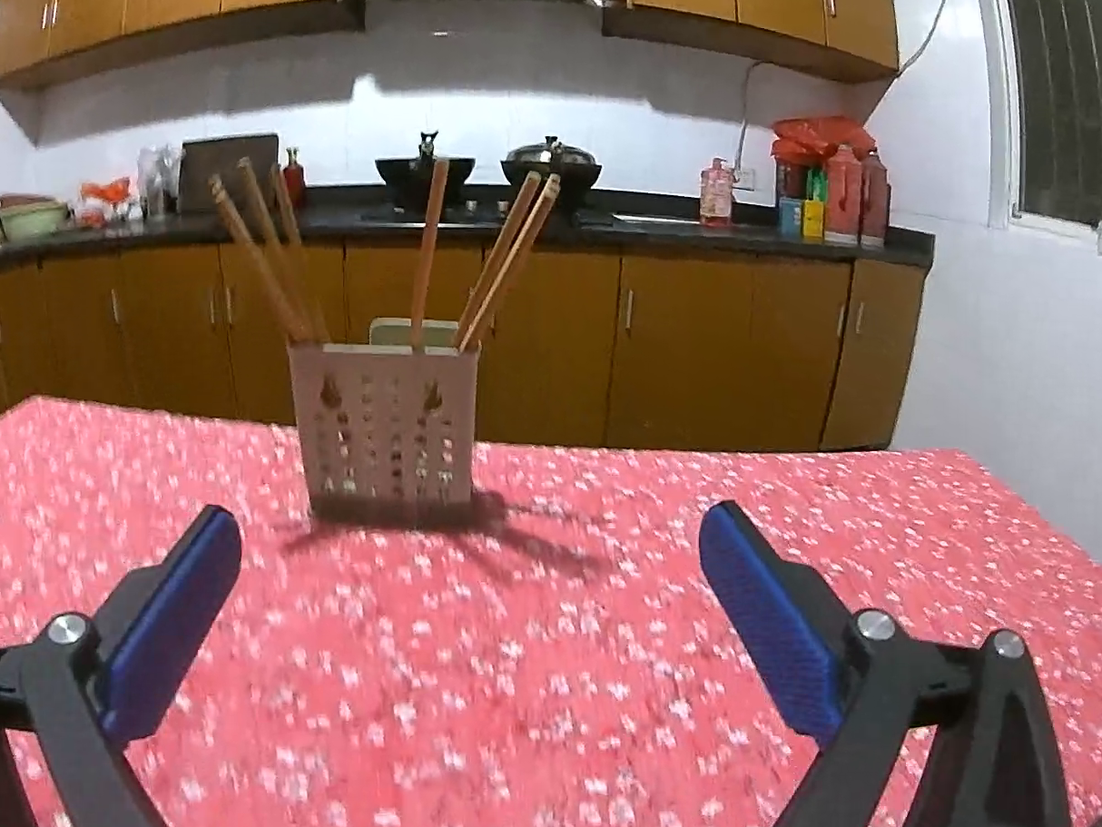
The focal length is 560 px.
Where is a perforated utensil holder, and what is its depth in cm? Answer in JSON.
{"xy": [385, 417], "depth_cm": 38.6}
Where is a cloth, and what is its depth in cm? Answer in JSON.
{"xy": [516, 729], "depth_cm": 23.8}
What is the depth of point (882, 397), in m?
1.596
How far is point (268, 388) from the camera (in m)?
1.607
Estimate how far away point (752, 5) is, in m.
1.420
